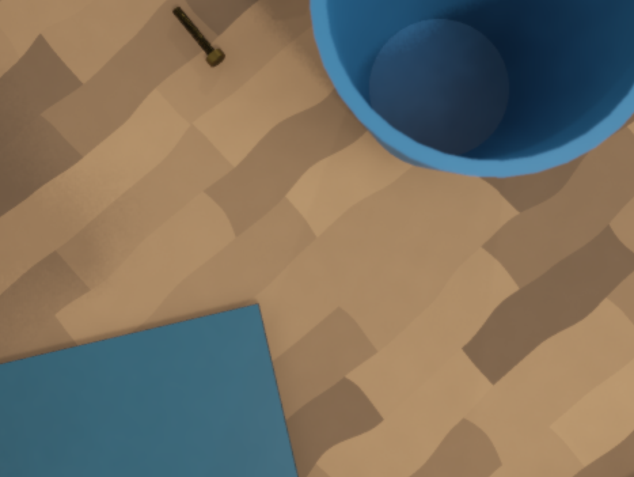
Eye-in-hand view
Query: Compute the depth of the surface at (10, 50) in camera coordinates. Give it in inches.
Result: Around 8.9 inches
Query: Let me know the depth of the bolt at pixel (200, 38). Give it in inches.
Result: Around 8.7 inches
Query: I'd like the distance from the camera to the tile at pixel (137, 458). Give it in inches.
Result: Around 8.7 inches
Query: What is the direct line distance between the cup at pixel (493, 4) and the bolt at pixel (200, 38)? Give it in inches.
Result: Around 3.4 inches
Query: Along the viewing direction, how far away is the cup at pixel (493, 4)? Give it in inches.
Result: Around 7.8 inches
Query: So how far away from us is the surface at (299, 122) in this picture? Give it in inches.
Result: Around 8.8 inches
